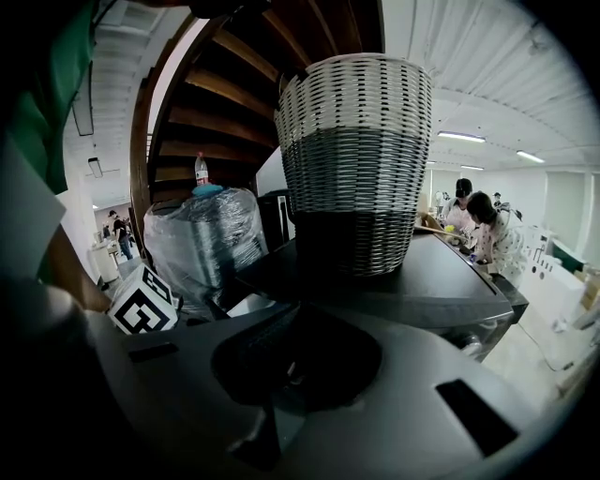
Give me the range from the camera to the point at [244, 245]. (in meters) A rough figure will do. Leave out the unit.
0.70
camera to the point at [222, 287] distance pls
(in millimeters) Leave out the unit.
614
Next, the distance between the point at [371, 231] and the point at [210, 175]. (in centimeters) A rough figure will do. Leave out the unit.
169
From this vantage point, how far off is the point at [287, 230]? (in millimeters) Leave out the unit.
1249
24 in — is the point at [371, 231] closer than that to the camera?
yep
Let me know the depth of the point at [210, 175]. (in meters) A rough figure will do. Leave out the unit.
1.32
